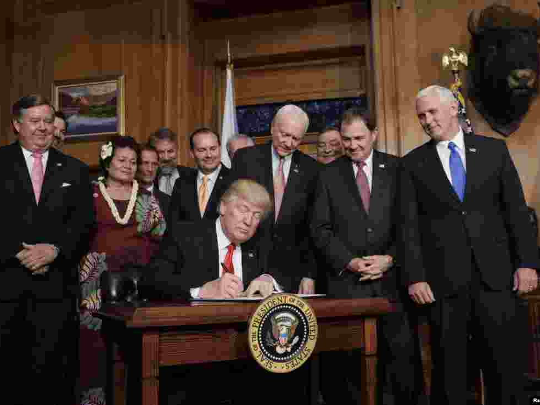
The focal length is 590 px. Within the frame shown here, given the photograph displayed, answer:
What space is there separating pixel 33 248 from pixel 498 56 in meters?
3.51

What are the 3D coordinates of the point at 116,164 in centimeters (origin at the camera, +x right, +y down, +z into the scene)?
(-88, -22, 338)

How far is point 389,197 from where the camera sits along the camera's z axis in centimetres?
296

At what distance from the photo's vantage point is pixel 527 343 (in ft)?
12.1

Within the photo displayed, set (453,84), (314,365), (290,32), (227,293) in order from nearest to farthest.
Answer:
(227,293), (314,365), (453,84), (290,32)

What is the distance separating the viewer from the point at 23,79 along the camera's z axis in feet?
19.5

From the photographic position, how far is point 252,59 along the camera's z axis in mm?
5802

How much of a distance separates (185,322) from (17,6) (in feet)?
17.9

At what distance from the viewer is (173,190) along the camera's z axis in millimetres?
3646

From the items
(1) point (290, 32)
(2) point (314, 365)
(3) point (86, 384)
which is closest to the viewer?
(2) point (314, 365)

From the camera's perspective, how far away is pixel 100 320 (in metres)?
3.15

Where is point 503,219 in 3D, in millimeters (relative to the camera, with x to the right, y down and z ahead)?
(1084, 80, 2728)

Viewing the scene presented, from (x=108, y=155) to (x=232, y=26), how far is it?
9.42 feet

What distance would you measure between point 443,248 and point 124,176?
1810 mm

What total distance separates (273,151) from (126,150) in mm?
863

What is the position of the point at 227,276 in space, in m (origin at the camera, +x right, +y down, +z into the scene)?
(-0.15, 0.27, 2.12)

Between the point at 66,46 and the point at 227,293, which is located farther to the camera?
the point at 66,46

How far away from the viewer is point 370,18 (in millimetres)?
5354

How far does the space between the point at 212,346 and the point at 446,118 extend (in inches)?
65.4

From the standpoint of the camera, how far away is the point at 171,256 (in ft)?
7.86

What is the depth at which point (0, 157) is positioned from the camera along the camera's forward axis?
302 centimetres

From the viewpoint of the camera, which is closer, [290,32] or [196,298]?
[196,298]

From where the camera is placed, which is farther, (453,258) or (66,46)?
(66,46)
